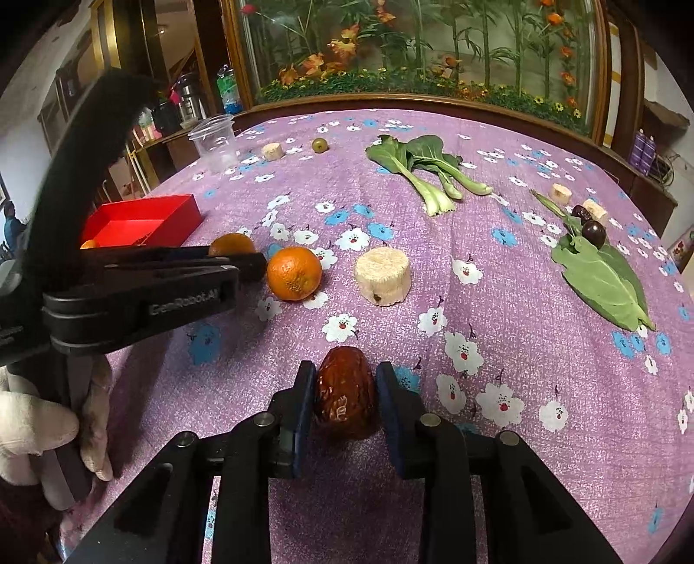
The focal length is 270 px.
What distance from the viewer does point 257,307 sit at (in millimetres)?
165

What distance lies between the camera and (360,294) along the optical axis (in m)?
0.164

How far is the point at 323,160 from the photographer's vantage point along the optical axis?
12.65 inches

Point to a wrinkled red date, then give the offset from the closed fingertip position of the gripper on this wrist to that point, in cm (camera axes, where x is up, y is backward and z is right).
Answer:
(345, 393), offset (-0.1, 2.7, 0.0)

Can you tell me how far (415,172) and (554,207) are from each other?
0.168m

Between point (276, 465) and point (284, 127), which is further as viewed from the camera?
point (284, 127)

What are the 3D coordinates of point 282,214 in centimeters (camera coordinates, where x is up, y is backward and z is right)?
(7.7, -23.1, -5.6)

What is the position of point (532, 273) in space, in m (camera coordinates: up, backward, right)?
(0.019, -0.160, 0.140)

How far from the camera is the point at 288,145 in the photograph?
391mm

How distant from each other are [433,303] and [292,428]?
0.353 ft

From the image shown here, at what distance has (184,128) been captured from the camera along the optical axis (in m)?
1.145

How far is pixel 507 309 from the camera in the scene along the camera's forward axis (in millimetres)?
144

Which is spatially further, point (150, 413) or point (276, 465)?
point (150, 413)

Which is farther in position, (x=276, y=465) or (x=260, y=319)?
(x=260, y=319)

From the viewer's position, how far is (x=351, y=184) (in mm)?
255

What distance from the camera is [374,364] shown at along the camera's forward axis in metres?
0.133

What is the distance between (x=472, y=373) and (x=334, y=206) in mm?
181

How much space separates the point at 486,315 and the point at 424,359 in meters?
0.052
